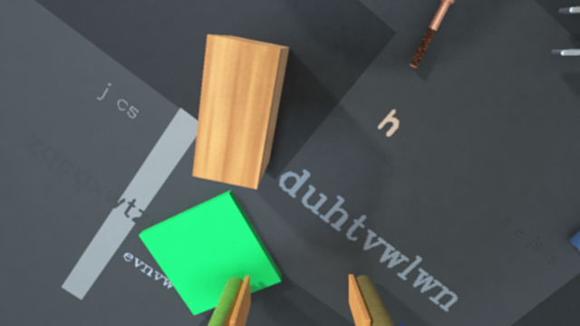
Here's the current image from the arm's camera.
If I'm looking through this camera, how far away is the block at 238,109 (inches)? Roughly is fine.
4 inches.
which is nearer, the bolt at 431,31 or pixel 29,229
The bolt at 431,31.
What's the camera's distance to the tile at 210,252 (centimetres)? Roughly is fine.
16 centimetres.
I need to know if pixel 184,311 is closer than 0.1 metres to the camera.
Nope.
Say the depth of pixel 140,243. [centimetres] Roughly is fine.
17 centimetres.
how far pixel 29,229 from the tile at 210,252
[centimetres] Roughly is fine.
9 centimetres.
